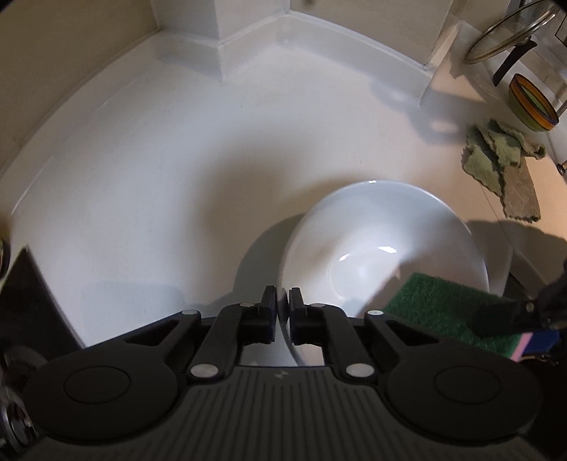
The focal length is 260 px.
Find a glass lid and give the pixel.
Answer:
[510,32]

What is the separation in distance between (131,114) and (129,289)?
0.764ft

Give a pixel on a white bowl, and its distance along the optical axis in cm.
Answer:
(383,248), 20.0 cm

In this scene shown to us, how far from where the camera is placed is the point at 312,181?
25.5cm

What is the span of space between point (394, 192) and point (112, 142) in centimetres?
32.3

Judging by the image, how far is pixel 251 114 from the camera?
0.286 metres

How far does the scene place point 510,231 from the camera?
243 millimetres

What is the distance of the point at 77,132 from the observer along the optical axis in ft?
0.912

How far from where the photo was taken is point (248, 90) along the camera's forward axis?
30.2cm

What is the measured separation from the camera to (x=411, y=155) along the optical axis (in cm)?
27.3

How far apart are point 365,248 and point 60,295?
1.014 ft

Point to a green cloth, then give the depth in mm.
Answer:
[503,166], 262 mm

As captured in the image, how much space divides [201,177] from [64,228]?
0.591 ft

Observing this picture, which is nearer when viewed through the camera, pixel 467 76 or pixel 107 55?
pixel 107 55

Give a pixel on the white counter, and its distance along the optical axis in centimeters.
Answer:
[159, 177], 25.3 centimeters

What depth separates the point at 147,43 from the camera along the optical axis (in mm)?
287

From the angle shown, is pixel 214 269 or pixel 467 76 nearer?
pixel 214 269

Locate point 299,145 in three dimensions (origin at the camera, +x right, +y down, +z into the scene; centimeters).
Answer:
(1.7, -9.3, 27.1)

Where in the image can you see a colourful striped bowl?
[532, 103]

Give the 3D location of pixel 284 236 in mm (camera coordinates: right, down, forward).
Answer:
(1, 3, 235)

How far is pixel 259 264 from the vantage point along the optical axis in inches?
8.84

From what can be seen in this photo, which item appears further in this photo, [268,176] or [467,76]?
[467,76]
